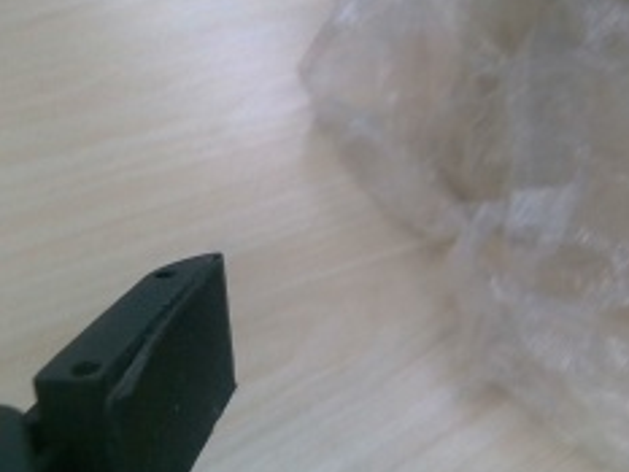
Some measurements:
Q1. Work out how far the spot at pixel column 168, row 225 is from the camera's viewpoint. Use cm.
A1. approximately 24.8 centimeters

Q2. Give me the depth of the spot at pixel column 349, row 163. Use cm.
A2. approximately 27.4 centimeters

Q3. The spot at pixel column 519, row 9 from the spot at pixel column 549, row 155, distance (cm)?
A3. approximately 4.7 centimeters

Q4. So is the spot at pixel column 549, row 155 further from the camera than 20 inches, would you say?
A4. no

